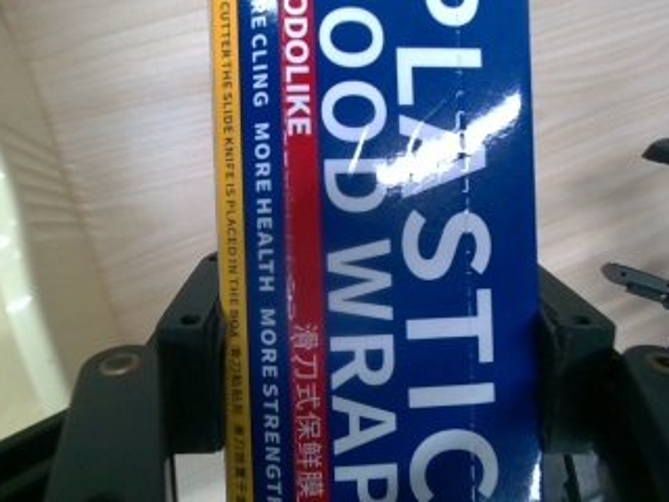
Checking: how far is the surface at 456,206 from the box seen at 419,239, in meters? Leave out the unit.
0.009
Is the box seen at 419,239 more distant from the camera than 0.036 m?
Yes
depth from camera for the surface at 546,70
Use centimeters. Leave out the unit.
37.4
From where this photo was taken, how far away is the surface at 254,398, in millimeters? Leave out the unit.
76
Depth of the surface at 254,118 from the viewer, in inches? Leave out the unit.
3.0
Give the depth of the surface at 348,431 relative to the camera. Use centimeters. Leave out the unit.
7.7
